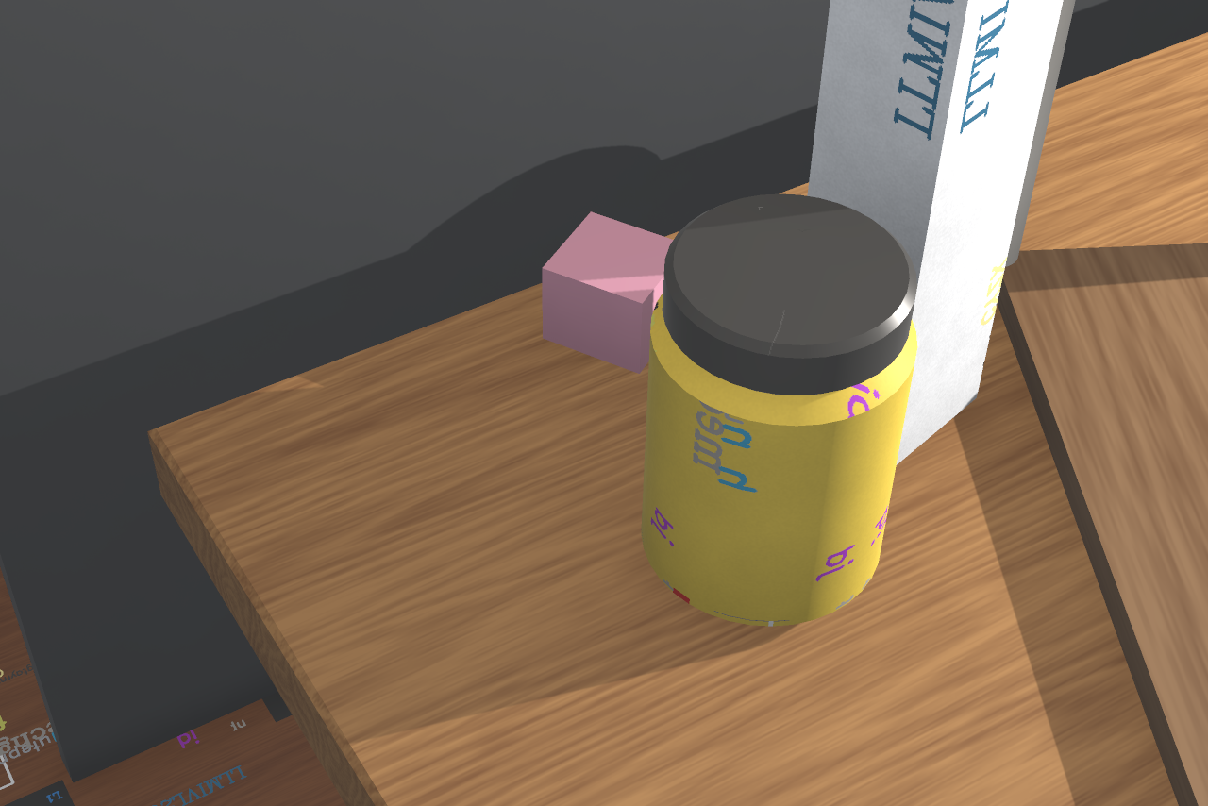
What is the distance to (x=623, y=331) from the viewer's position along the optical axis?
522 millimetres

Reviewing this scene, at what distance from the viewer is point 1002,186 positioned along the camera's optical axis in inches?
18.19

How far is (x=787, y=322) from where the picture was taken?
40.2cm

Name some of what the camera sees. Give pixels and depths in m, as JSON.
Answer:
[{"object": "jar", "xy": [776, 407], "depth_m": 0.408}]

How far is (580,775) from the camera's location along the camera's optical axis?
430mm

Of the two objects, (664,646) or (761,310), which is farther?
(664,646)

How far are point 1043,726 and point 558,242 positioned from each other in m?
0.671

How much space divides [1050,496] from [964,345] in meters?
0.047

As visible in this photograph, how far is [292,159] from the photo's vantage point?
93.6 cm

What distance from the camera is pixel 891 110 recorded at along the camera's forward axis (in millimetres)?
431

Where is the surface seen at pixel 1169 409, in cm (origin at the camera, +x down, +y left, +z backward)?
(0.2, -15.6, -50.8)

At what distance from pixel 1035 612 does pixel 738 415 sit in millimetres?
112

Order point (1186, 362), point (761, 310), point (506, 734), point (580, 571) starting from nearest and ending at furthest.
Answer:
point (761, 310), point (506, 734), point (580, 571), point (1186, 362)

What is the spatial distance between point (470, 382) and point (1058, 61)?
186 mm

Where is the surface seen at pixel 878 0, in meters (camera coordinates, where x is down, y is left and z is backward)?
(-0.091, -0.062, -0.416)

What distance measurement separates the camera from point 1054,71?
1.656 ft

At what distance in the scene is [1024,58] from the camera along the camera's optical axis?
43.4 cm

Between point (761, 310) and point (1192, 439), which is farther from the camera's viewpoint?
point (1192, 439)
